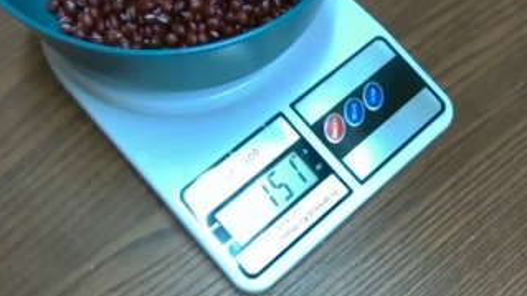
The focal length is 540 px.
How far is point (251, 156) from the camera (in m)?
0.269
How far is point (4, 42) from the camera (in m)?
0.305
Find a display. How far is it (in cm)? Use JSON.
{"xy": [281, 184], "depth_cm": 26.8}
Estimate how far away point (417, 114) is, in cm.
28.8
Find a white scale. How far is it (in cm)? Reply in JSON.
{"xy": [266, 151], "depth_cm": 27.1}
